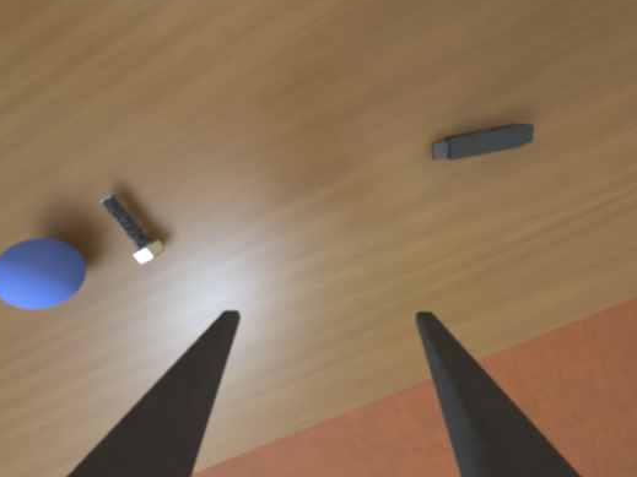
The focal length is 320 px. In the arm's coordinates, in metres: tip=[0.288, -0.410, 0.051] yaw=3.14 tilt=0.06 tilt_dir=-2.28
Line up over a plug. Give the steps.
Plug: at (482, 141)
Going straight down, the gripper lands at: (325, 254)
Error right in the picture ~ 0.071 m
Error up in the picture ~ 0.060 m
Picture right, in the arm's axes = (cos(yaw), sin(yaw)) = (cos(3.14), sin(3.14)) = (-1.000, 0.002)
Picture up, in the arm's axes = (-sin(yaw), cos(yaw)) = (-0.002, -1.000)
Move = error right * picture right + error up * picture up = 0.071 * (-1.000, 0.002) + 0.060 * (-0.002, -1.000) = (-0.071, -0.060) m
Goal = tip + move = (0.288, -0.410) + (-0.071, -0.060) = (0.217, -0.470) m
Distance to move = sqrt((-0.071)**2 + (-0.060)**2) = 0.093 m
Lined up already (within 0.02 m)? 0.093 >= 0.02, so no
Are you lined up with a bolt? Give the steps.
Bolt: at (134, 231)
Going straight down, the gripper lands at: (325, 254)
Error right in the picture ~ -0.092 m
Error up in the picture ~ 0.017 m
Picture right, in the arm's axes = (cos(yaw), sin(yaw)) = (cos(3.14), sin(3.14)) = (-1.000, 0.002)
Picture up, in the arm's axes = (-sin(yaw), cos(yaw)) = (-0.002, -1.000)
Move = error right * picture right + error up * picture up = -0.092 * (-1.000, 0.002) + 0.017 * (-0.002, -1.000) = (0.092, -0.017) m
Goal = tip + move = (0.288, -0.410) + (0.092, -0.017) = (0.380, -0.427) m
Distance to move = sqrt(0.092**2 + (-0.017)**2) = 0.094 m
Lined up (within 0.02 m)? 0.094 >= 0.02, so no
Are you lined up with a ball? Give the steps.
Ball: at (38, 274)
Going straight down, the gripper lands at: (325, 254)
Error right in the picture ~ -0.124 m
Error up in the picture ~ 0.006 m (as if seen from straight overhead; perspective puts the point's pixel below the landing spot)
Picture right, in the arm's axes = (cos(yaw), sin(yaw)) = (cos(3.14), sin(3.14)) = (-1.000, 0.002)
Picture up, in the arm's axes = (-sin(yaw), cos(yaw)) = (-0.002, -1.000)
Move = error right * picture right + error up * picture up = -0.124 * (-1.000, 0.002) + 0.006 * (-0.002, -1.000) = (0.124, -0.006) m
Goal = tip + move = (0.288, -0.410) + (0.124, -0.006) = (0.412, -0.416) m
Distance to move = sqrt(0.124**2 + (-0.006)**2) = 0.124 m
Lined up (within 0.02 m)? 0.124 >= 0.02, so no
